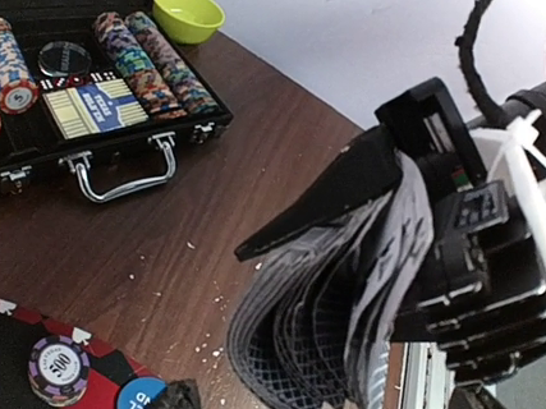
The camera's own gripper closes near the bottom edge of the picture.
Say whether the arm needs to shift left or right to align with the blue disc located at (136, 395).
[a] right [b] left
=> b
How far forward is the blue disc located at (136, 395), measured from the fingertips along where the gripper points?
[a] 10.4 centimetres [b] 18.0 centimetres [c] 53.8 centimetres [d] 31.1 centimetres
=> a
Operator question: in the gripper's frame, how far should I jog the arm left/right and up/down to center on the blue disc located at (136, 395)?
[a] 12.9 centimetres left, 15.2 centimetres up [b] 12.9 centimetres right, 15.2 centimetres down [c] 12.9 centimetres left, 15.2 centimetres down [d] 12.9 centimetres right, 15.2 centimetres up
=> c
